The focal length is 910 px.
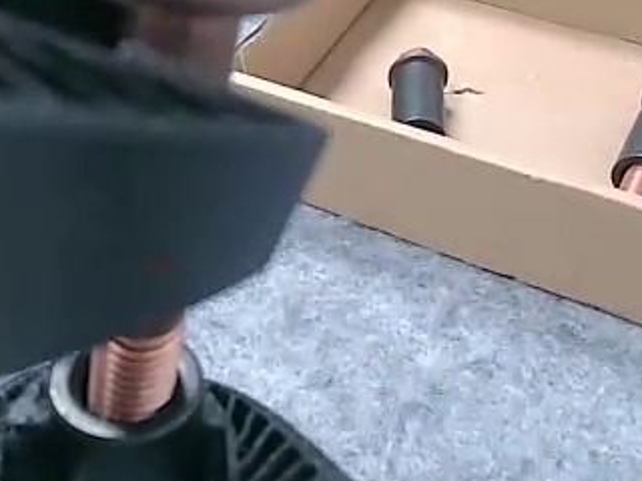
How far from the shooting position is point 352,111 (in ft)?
0.893

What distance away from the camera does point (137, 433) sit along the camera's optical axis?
111 millimetres

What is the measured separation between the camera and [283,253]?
283 millimetres

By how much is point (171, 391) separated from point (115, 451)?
11mm

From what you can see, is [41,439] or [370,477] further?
[370,477]

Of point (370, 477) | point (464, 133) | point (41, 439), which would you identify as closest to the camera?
point (41, 439)

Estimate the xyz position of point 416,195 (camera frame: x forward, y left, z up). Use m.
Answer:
(0.277, -0.028, 0.013)

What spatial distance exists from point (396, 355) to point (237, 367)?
0.044 metres

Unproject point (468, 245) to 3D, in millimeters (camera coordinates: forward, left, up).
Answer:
(283, -44, -2)

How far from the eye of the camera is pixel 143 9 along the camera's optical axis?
0.068 metres

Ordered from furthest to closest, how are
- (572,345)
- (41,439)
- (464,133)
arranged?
(464,133) > (572,345) > (41,439)

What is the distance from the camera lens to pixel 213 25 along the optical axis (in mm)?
70

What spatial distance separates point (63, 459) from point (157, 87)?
6.6cm

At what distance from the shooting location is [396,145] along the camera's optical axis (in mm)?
268

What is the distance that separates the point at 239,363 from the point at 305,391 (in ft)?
0.066

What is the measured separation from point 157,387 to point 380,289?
0.168 metres

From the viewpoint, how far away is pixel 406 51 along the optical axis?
0.361 metres

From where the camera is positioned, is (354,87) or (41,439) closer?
(41,439)

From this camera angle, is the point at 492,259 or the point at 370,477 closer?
the point at 370,477

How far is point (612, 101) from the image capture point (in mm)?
342

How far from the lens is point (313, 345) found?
0.258 metres

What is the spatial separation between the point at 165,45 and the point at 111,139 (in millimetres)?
15

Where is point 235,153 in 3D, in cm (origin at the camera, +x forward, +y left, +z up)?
(7.0, 0.7, 0.7)
